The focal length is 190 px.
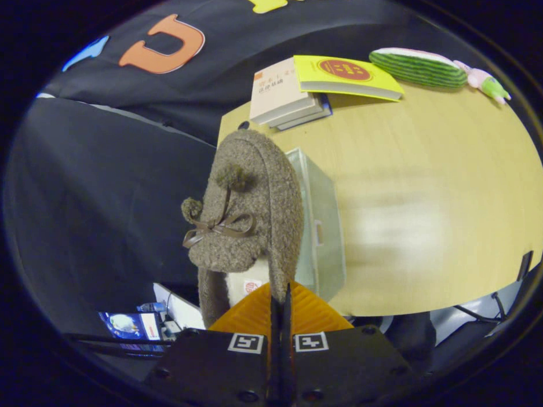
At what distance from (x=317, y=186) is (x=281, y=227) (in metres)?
0.187

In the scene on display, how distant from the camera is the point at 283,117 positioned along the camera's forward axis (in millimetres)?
450

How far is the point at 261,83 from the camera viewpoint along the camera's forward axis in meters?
0.470

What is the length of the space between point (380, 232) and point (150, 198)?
966 mm

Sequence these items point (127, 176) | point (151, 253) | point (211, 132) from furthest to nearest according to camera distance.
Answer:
point (211, 132)
point (151, 253)
point (127, 176)

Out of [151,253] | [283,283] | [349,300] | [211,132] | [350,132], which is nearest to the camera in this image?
[283,283]

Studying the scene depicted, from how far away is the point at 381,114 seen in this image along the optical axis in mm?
371

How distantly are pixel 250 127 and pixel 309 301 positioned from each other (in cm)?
66.7

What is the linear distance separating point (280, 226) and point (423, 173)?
0.359 metres

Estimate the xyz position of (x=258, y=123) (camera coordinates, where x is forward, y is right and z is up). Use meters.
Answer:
(0.472, -0.038, 0.251)

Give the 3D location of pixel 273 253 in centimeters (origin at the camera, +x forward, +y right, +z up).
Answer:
(12.3, 0.1, -3.8)

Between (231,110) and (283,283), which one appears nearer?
(283,283)

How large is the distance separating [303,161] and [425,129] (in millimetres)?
335

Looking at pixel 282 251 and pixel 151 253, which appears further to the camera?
pixel 151 253

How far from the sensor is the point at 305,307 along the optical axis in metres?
0.097

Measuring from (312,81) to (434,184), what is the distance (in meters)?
0.358

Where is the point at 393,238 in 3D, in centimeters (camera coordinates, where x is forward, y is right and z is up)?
(30.9, 23.7, -7.6)

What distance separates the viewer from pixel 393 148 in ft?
1.123

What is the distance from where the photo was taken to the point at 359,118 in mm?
404

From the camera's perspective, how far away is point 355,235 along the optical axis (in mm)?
358

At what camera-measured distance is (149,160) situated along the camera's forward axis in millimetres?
782

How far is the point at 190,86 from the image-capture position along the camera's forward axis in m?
0.605

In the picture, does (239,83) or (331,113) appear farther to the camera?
(239,83)
